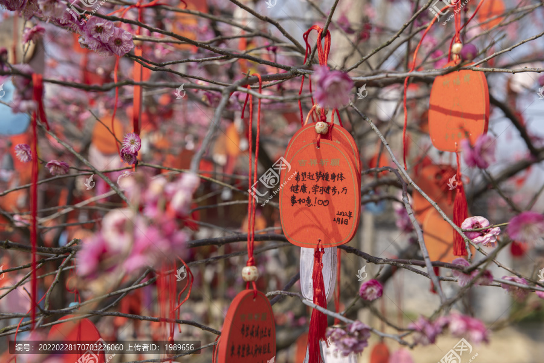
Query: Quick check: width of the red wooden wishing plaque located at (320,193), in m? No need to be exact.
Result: 0.07 metres
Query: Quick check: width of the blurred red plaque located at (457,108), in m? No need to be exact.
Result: 0.06 metres
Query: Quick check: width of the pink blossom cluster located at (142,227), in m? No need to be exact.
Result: 0.05 metres
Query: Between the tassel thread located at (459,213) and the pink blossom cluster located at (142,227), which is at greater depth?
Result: The tassel thread
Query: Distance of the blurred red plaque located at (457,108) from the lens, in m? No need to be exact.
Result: 0.48 metres
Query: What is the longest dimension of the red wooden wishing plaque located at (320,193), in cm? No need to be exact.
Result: 10 centimetres
